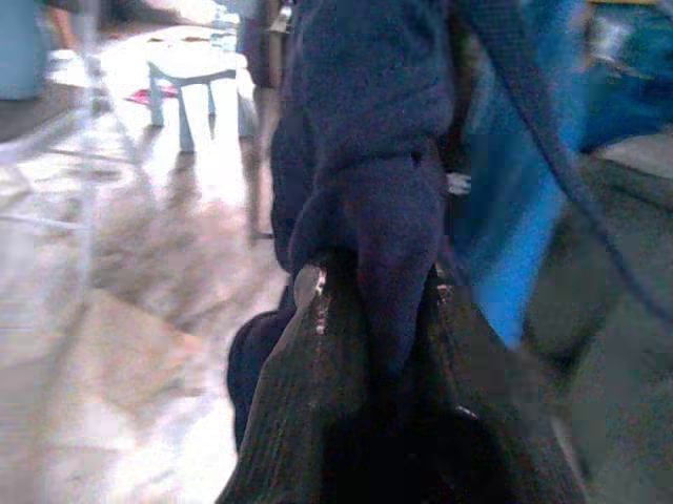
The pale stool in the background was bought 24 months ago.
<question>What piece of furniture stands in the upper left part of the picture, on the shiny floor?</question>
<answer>A light-coloured plastic stool or chair</answer>
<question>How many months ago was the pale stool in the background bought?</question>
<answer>The pale stool was bought 24 months ago.</answer>
<question>Let me know how far beyond the spot at pixel x=371, y=172 the spot at pixel x=64, y=477 sits along the viewing direction. Report lengths in inches.</question>
<answer>26.5</answer>
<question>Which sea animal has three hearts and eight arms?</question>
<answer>An octopus</answer>
<question>Quick check: how far is the spot at pixel x=64, y=477 from the spot at pixel x=413, y=416 in inches?</question>
<answer>36.6</answer>
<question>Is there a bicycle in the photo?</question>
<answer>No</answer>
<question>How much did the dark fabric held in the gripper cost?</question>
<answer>Can't tell from the photo</answer>
<question>How far from the dark navy garment seen at x=367, y=137 is the spot at pixel x=20, y=74 in inches?</question>
<answer>43.4</answer>
